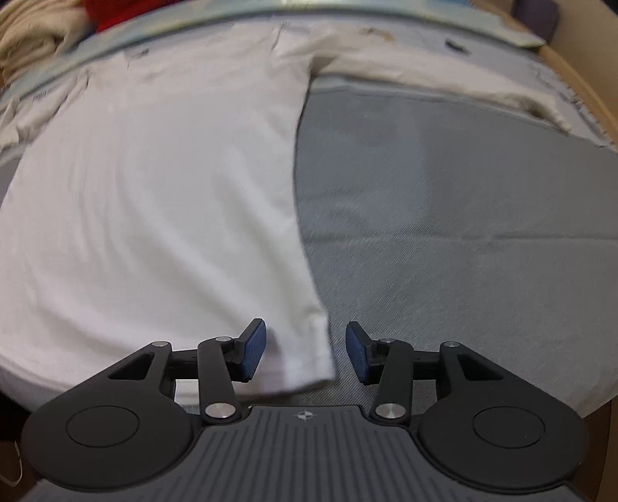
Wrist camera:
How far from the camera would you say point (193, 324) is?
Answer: approximately 0.168 m
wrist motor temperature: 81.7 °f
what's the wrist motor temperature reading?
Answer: 81.7 °f
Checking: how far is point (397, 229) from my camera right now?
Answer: approximately 0.198 m
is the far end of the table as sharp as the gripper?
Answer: no, the far end looks a bit blurrier than the gripper.
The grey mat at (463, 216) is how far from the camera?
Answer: approximately 0.204 m
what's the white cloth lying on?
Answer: a grey fabric surface
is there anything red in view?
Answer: yes, near the top left
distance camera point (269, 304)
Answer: approximately 0.173 m
